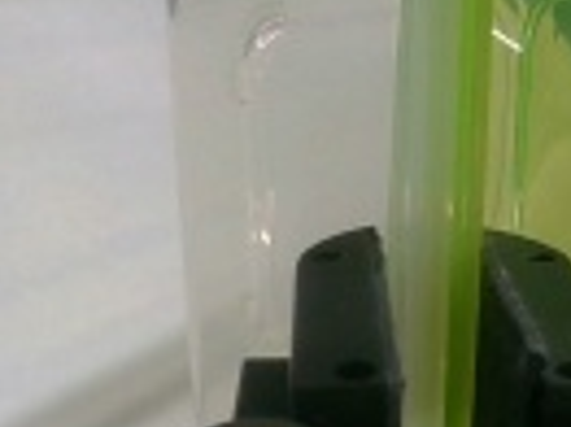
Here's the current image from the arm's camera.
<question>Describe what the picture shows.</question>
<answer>A blurry close-up shows black gripper jaws around a clear and green plastic-looking item, with a whitish surface on the left.</answer>
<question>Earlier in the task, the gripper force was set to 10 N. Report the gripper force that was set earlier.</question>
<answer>The gripper force was set to 10 N.</answer>
<question>Where along the depth axis is the point at [464, 93], counting from the camera? Measure in meters. Tell me briefly.</question>
<answer>Close to 0.101 m.</answer>
<question>For point [2, 198] and point [385, 254], how much farther from the camera is the first? Measure in meters. Tell me briefly.</question>
<answer>Around 0.125 m deeper.</answer>
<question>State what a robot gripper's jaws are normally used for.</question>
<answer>Gripping and holding objects</answer>
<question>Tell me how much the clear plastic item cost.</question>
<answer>I can't tell what it cost from the photo.</answer>
